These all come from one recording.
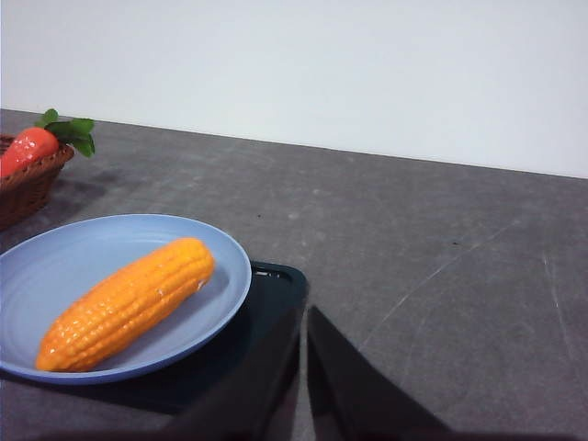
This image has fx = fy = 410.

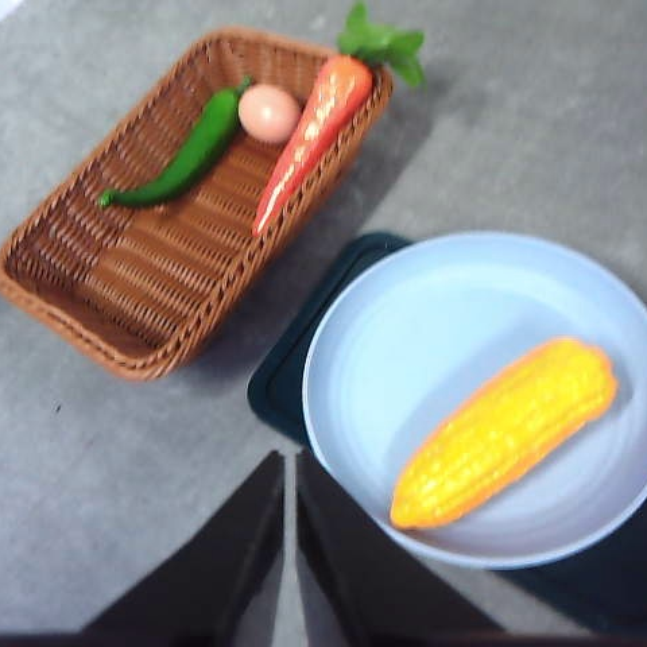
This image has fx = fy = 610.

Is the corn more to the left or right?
right

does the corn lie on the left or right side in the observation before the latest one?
left

